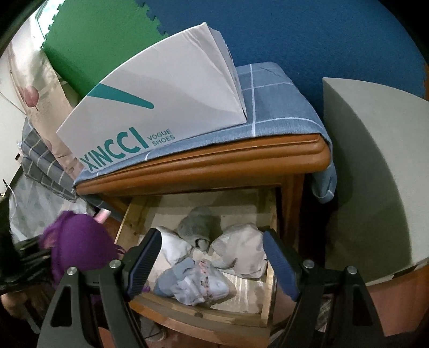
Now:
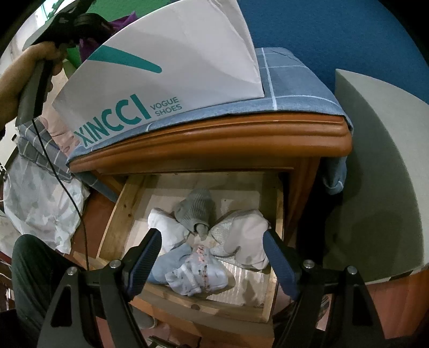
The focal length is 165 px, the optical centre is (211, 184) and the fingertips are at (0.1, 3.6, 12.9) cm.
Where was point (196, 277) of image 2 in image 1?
[199, 288]
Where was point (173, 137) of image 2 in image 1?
[168, 165]
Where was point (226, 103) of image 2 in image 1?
[211, 131]
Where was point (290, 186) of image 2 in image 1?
[282, 198]
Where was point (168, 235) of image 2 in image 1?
[172, 250]
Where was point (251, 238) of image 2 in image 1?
[248, 249]
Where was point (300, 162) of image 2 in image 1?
[286, 177]
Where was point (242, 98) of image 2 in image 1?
[225, 126]
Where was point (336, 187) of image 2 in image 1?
[326, 196]
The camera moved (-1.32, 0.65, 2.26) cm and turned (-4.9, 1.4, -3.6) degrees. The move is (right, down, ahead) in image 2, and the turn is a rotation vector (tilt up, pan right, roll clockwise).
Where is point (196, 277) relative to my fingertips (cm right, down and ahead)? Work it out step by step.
In image 1: (199, 288)
Lens distortion: too large to triangulate
Depth ≈ 22.3 cm
Right of the camera ≈ -2.3 cm
Down from the camera ≈ 14.2 cm
From the fingertips = (right, down, depth) − fingertips = (-2.3, 14.2, 22.3) − (0.1, 3.6, 12.9) = (-2.4, 10.6, 9.4) cm
Between the fingers? no
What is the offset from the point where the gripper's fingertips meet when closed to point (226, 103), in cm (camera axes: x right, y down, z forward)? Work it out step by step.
In image 1: (211, 131)
Lens distortion: too large to triangulate
Depth ≈ 14.5 cm
Right of the camera ≈ 1.4 cm
Down from the camera ≈ -7.9 cm
From the fingertips = (right, down, depth) − fingertips = (1.4, -7.9, 14.5) − (0.1, 3.6, 12.9) = (1.3, -11.5, 1.6) cm
Between the fingers? no
